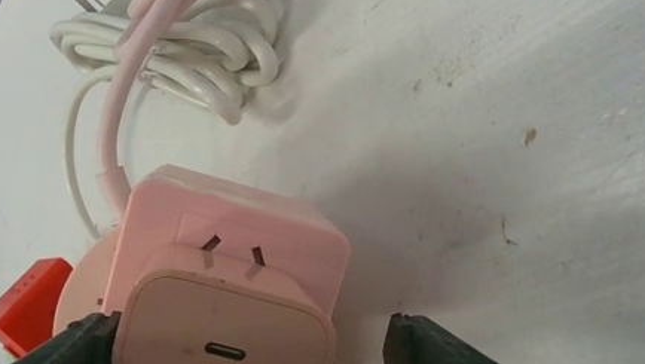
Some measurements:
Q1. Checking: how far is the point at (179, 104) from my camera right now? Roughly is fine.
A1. 348 millimeters

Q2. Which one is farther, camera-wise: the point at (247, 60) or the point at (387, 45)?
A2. the point at (247, 60)

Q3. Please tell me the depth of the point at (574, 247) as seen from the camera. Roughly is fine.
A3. 177 millimeters

